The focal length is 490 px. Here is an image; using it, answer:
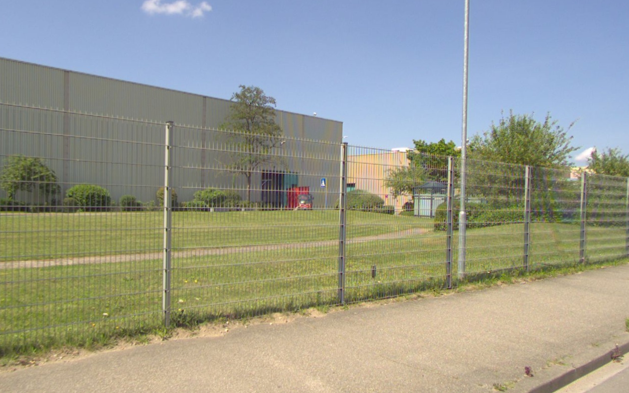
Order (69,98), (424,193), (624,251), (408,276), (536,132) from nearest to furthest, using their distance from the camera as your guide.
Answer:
(424,193) → (408,276) → (624,251) → (536,132) → (69,98)

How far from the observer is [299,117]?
63700 millimetres

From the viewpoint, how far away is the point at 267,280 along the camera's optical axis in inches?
286

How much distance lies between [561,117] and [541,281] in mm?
15723

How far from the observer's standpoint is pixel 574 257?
12.4m

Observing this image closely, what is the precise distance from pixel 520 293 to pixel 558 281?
1.76m

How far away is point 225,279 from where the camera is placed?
7.16m

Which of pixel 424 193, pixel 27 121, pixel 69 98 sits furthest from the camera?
pixel 69 98

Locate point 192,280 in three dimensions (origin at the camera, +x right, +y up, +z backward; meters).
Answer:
(-1.80, -1.18, -7.01)

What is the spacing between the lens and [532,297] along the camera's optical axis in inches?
308

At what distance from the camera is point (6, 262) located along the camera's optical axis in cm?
871

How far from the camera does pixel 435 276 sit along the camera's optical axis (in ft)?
26.7

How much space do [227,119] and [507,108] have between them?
36.7 metres

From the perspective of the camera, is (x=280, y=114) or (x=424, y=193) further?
(x=280, y=114)

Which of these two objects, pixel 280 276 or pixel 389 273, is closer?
pixel 280 276

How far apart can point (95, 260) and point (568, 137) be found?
805 inches

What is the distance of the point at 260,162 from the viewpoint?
58776 millimetres

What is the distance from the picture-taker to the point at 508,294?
7853 millimetres

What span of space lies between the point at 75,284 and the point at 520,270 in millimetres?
7684

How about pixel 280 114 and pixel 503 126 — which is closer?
pixel 503 126

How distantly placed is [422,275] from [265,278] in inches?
104

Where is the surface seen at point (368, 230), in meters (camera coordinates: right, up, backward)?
(2.16, -1.37, -20.90)

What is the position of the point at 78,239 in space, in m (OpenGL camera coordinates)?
(-6.29, -1.11, -12.47)
